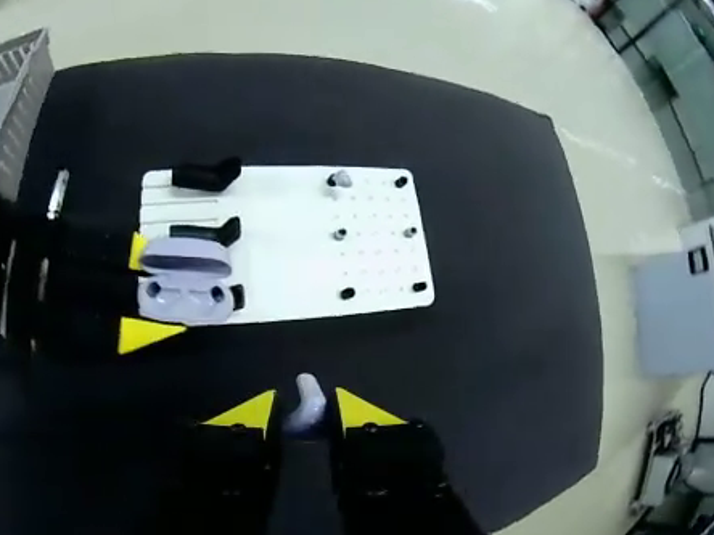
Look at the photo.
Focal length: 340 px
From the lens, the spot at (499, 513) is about 33.9 cm away.
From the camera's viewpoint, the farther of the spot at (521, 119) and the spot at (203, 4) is the spot at (521, 119).
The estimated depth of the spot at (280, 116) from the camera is 35.7 cm.
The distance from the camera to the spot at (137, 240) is 15.3 cm.
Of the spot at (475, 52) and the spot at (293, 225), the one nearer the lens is the spot at (293, 225).
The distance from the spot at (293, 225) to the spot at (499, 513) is 45.3 cm.
